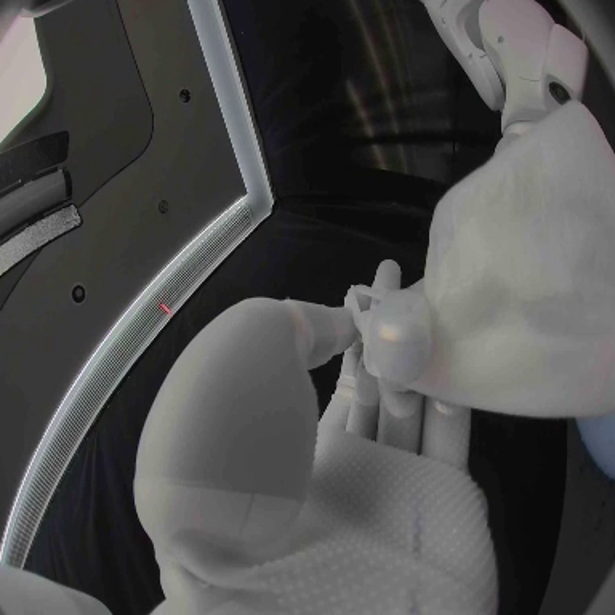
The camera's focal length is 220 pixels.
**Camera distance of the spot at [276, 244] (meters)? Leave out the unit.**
1.325

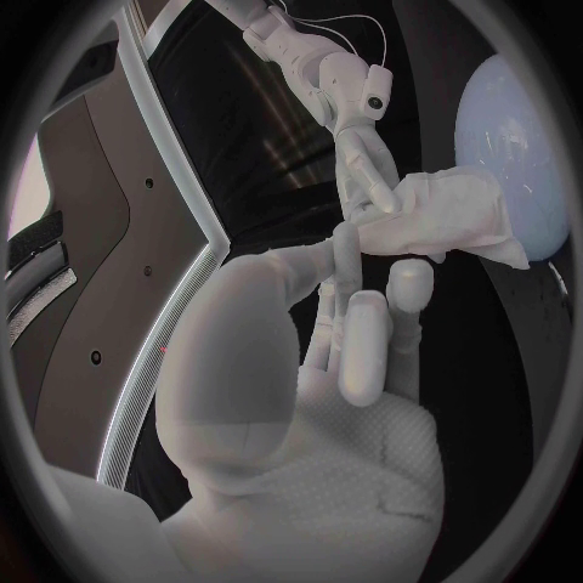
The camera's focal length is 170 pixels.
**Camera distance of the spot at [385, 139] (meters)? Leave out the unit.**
0.719

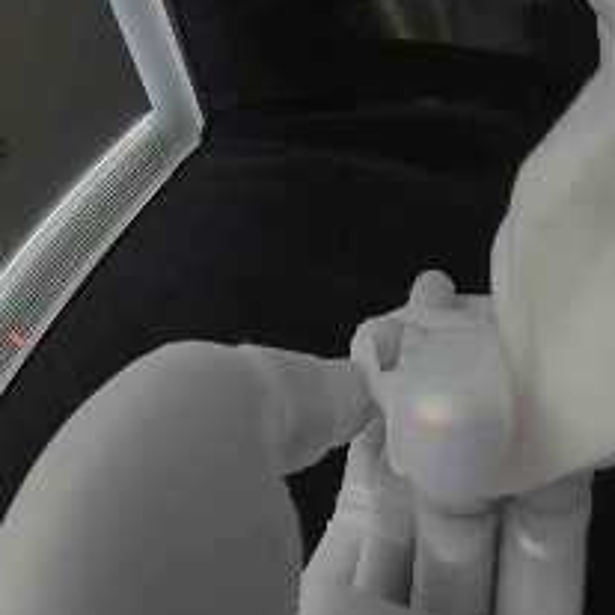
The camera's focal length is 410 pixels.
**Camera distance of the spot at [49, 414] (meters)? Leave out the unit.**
0.932

